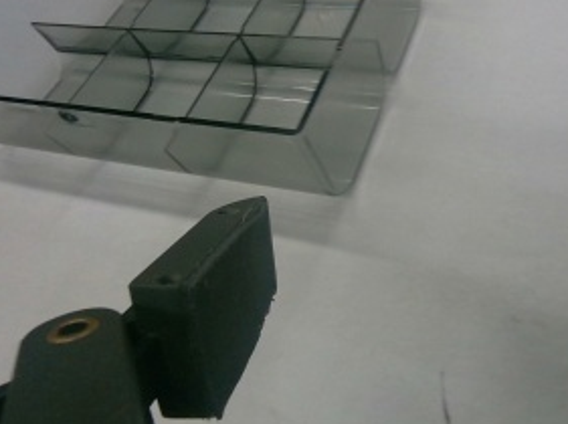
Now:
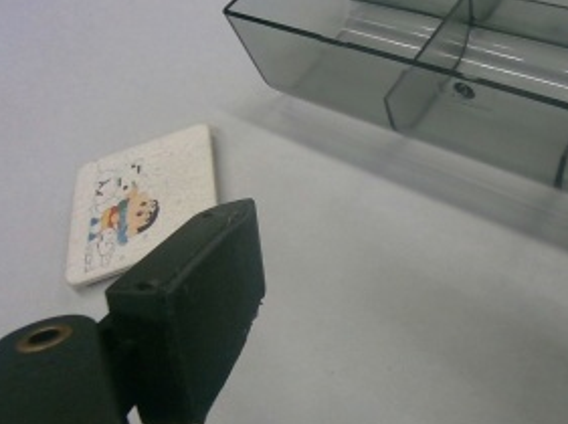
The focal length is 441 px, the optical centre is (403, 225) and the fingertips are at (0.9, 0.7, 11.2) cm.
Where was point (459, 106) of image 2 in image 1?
[77, 128]
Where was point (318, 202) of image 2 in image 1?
[28, 229]
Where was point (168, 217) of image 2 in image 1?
out of view
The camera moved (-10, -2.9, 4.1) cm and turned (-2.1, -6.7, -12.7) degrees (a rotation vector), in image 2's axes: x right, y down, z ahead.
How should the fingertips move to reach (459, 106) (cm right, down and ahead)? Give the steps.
Same point in image 1: (77, 128)
Lens distortion: small
With the camera's turn undone = (77, 128) rotated by (2.1, 6.7, 12.7) degrees = (176, 59)
Parallax in x = 176 - 459 = -283 px
Pixels from centre = 176 - 403 = -227 px
Depth = (focal length · move right - pixels from centre · move ahead) / parallax = (441 · (-10) - (-227) · 4.1) / (-283) = (-4410 - (-930.7)) / (-283) = -3479.3 / (-283) = 12.3 cm
Right of the camera = (x - centre x) · depth / focal length = (459 - 403) · 12.3 / 441 = 1.6 cm
Down from the camera = (y - centre y) · depth / focal length = (106 - 225) · 12.3 / 441 = -3.3 cm
Offset = (right, down, depth) - fingertips = (1.6, -3.3, 12.3) - (0.9, 0.7, 11.2) = (0.7, -4.0, 1.1) cm
Would closing now pinch that exact spot? no
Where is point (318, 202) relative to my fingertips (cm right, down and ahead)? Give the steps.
Same point in image 1: (28, 229)
Lens distortion: small
With the camera's turn undone = (28, 229) rotated by (2.1, 6.7, 12.7) degrees = (117, 143)
Parallax in x = 117 - 318 = -201 px
Pixels from centre = 117 - 403 = -286 px
Depth = (focal length · move right - pixels from centre · move ahead) / parallax = (441 · (-10) - (-286) · 4.1) / (-201) = (-4410 - (-1172.6)) / (-201) = -3237.4 / (-201) = 16.1 cm
Right of the camera = (x - centre x) · depth / focal length = (318 - 403) · 16.1 / 441 = -3.1 cm
Down from the camera = (y - centre y) · depth / focal length = (202 - 225) · 16.1 / 441 = -0.8 cm
Offset = (right, down, depth) - fingertips = (-3.1, -0.8, 16.1) - (0.9, 0.7, 11.2) = (-4.0, -1.5, 4.9) cm
Would closing now pinch that exact spot? no
